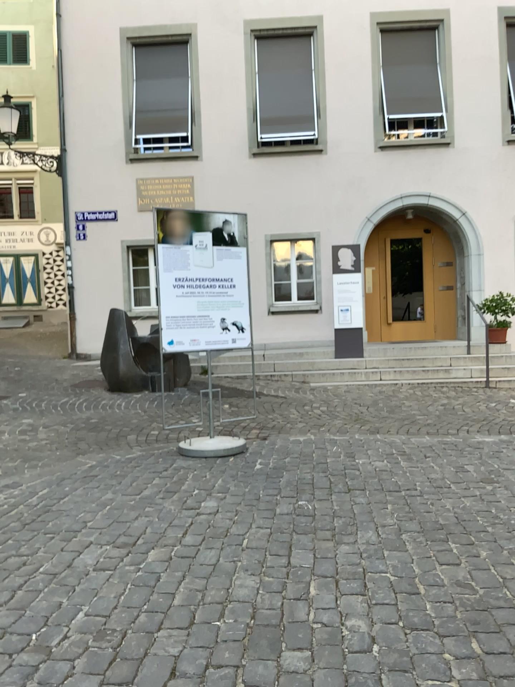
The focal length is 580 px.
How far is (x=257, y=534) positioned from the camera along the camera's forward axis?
3096mm

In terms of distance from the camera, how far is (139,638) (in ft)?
7.11

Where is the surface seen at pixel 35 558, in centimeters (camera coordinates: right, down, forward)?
(-109, 109, 284)

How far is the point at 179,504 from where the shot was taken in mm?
3580

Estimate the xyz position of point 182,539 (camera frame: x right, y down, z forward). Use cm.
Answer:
(-39, 107, 304)

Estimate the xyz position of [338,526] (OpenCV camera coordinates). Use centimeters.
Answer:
(45, 105, 319)

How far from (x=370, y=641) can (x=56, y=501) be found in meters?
2.27

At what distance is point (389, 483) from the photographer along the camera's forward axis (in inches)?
155

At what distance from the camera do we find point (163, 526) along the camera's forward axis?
10.6 ft

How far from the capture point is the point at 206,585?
2.55 meters

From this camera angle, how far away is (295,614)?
2295 millimetres

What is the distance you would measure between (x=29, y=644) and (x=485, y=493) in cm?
275

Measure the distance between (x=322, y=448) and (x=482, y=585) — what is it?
240cm

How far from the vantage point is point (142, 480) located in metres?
4.09

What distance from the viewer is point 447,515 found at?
3316 millimetres
